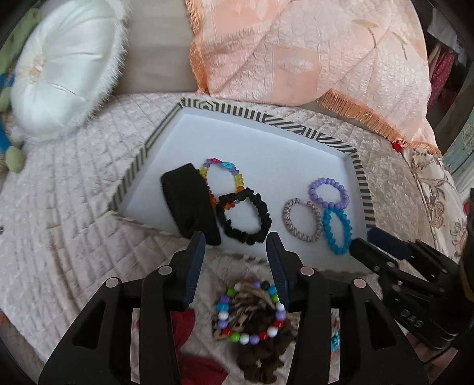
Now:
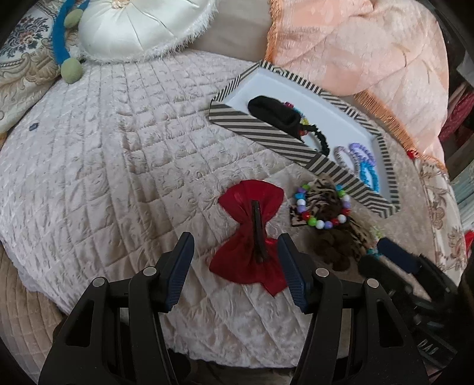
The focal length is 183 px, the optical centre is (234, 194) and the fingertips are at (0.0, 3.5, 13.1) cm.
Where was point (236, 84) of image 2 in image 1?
[144, 156]
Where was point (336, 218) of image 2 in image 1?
[266, 331]
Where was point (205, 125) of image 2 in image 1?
[118, 226]
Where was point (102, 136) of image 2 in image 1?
[44, 254]
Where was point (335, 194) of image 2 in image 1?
[268, 299]
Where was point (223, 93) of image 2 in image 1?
[124, 186]
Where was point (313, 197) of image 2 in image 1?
[241, 303]
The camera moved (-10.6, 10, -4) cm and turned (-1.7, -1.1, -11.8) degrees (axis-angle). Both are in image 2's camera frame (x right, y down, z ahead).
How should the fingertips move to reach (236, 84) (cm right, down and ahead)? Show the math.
Same point in image 1: (144, 156)
Lens distortion: too large to triangulate
Depth: about 25.6 cm
Right of the camera: about 0.3 cm
Down from the camera: about -17.5 cm
From the fingertips = (right, down, depth) - fingertips = (0.3, -17.5, 25.6) - (0.0, 3.5, 13.1) = (0.3, -21.0, 12.5) cm
Between the fingers? no
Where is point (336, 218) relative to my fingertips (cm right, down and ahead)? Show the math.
Same point in image 1: (266, 331)
Lens distortion: too large to triangulate
Depth: about 17.3 cm
Right of the camera: about 11.0 cm
Down from the camera: about 2.6 cm
From the fingertips = (right, down, depth) - fingertips = (11.0, 2.6, 17.3) - (0.0, 3.5, 13.1) = (11.0, -0.9, 4.2) cm
Between the fingers? no
